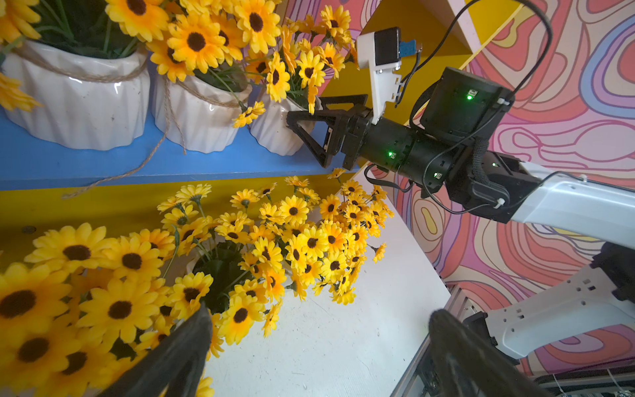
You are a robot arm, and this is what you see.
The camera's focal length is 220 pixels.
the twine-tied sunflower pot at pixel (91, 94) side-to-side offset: left 16.5 cm
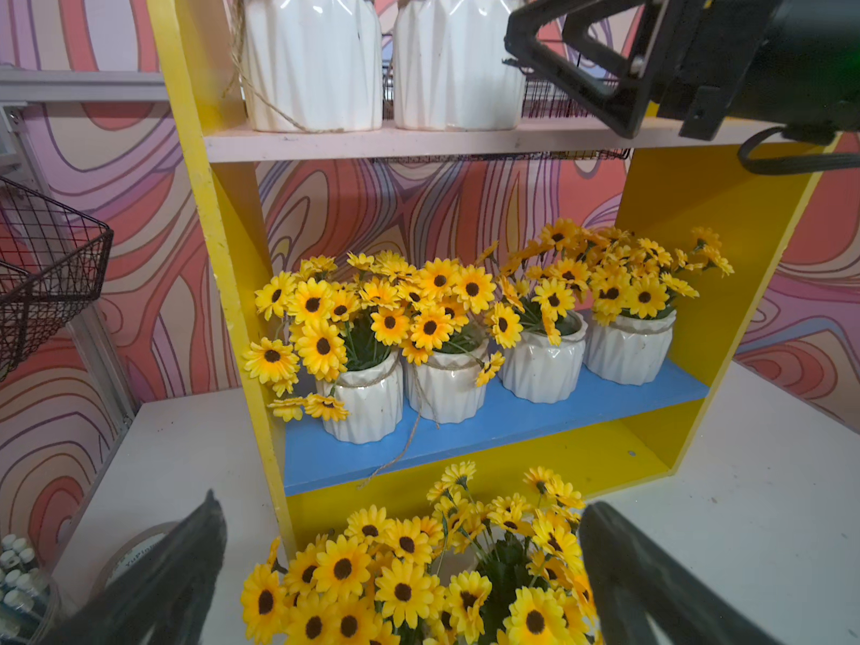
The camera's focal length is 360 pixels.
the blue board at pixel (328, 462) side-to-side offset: left 6.8 cm
